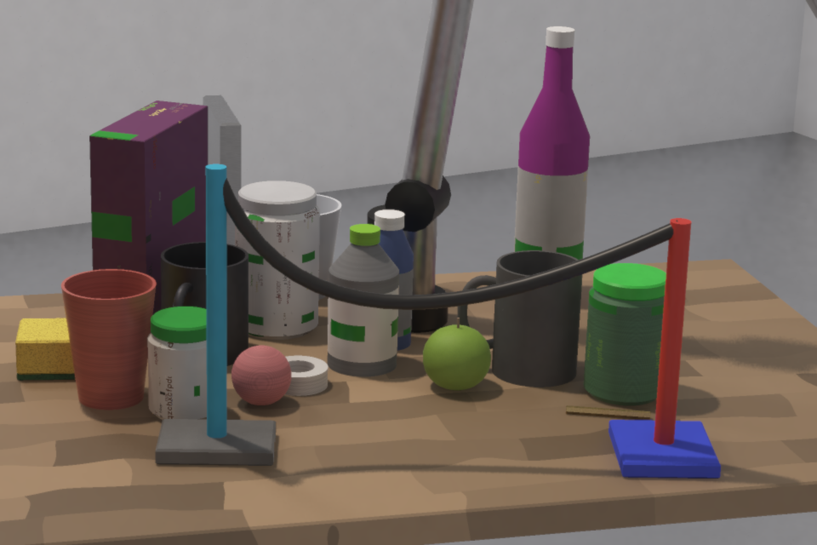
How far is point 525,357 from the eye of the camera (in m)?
1.906

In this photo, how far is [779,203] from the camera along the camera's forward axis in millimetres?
5185

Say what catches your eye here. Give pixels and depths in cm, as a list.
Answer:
- cup (109, 335): 179.6 cm
- box (148, 186): 195.4 cm

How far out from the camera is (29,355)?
1883mm

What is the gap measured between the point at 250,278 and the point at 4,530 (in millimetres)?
489

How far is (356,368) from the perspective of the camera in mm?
1924

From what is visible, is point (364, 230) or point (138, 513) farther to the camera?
point (364, 230)

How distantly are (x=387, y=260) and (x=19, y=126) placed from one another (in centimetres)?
293.1

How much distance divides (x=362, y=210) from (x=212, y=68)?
0.528m

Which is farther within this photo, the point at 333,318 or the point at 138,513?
the point at 333,318

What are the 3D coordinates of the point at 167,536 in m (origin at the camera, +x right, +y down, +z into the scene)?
(-0.196, 0.214, 1.588)

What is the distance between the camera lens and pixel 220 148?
313.1 cm

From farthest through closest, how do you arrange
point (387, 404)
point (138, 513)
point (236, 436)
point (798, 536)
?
point (798, 536), point (387, 404), point (236, 436), point (138, 513)

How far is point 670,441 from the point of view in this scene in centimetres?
175.1

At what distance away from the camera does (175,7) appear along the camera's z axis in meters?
4.792

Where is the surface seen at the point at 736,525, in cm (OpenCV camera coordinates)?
(55.8, 43.1, 332.2)

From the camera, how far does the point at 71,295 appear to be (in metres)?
1.790

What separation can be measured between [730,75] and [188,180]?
389.8 cm
